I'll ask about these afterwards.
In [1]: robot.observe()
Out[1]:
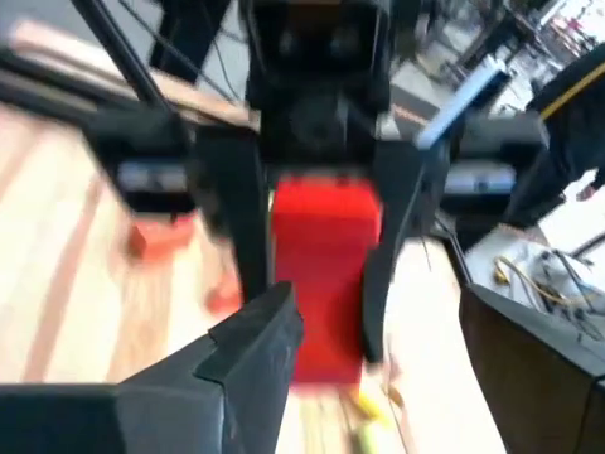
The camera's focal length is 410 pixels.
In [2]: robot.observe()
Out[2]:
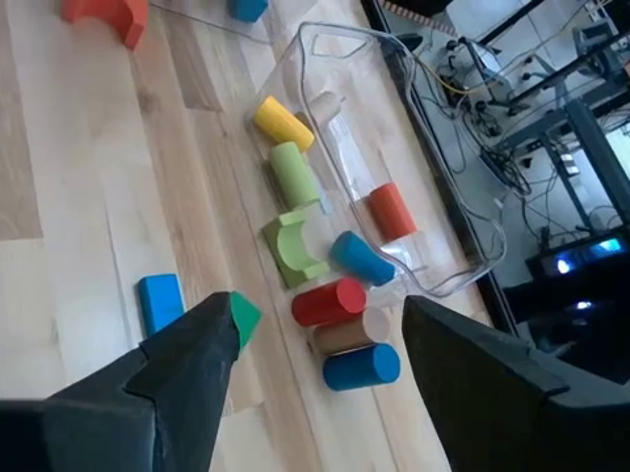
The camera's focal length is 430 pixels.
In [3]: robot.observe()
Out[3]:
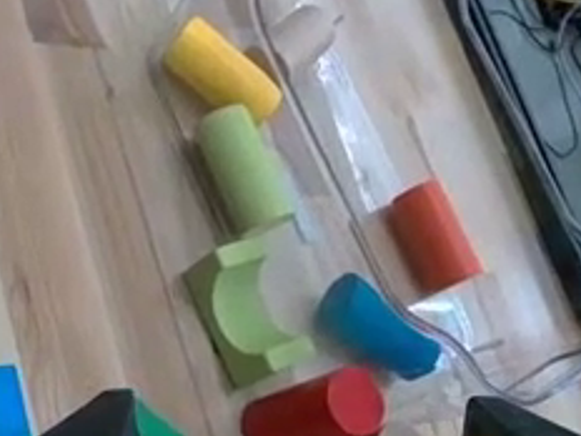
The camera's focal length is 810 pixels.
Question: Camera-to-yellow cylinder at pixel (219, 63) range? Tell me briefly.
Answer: 0.407 m or so.

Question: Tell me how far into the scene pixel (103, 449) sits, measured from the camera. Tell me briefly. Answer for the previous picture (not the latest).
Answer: The depth is 0.041 m.

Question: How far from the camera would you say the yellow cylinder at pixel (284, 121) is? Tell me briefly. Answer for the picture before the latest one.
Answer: 0.406 m or so.

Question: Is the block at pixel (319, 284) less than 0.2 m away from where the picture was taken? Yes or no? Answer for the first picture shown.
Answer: yes

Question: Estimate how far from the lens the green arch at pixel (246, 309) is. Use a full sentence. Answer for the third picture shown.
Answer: The camera is 0.373 m from the green arch at pixel (246, 309).

